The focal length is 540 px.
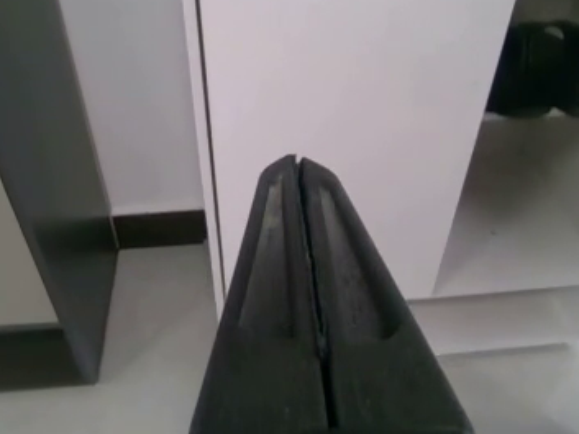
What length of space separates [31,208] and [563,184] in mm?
674

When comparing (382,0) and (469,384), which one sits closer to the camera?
(382,0)

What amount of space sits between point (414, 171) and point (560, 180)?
360 millimetres

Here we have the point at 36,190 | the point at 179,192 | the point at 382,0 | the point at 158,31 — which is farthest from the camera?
the point at 179,192

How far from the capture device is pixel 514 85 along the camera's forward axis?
22.70 inches

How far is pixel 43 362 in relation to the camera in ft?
2.19

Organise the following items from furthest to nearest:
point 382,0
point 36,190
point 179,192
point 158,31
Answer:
point 179,192, point 158,31, point 36,190, point 382,0

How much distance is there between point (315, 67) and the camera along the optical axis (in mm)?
429

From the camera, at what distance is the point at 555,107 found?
56.5cm

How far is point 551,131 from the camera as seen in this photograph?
0.77 meters

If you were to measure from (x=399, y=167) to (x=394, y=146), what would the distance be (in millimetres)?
26

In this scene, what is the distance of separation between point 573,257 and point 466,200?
5.87 inches

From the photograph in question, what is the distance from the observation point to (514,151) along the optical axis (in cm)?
82.4

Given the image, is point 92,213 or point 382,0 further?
point 92,213

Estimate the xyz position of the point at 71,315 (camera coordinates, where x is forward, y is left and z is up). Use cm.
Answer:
(60.2, 25.1, -11.3)

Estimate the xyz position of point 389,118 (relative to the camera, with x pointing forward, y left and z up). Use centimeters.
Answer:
(47.2, -8.6, 8.6)

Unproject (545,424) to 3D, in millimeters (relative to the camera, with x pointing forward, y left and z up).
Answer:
(685, -313, -256)

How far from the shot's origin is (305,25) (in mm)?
405

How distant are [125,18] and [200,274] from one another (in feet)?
1.27

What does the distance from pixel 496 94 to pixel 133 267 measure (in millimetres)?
566

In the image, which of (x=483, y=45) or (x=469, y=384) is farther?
(x=469, y=384)

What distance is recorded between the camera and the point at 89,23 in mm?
634

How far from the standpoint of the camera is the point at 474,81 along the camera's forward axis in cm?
46.1
